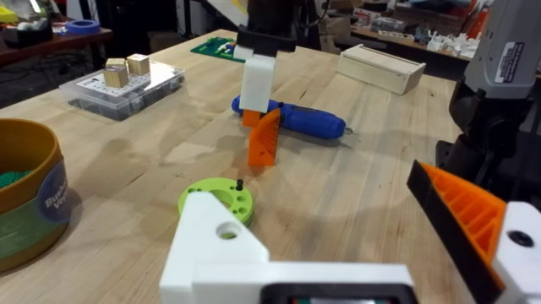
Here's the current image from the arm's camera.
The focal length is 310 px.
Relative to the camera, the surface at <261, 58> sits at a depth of 33.5 cm.
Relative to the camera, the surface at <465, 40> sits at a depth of 186.6 cm.
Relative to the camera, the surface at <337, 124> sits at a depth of 50.8 cm.
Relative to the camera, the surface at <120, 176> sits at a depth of 40.5 cm.
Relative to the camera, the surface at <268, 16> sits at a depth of 33.5 cm.
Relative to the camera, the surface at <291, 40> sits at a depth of 33.7 cm.
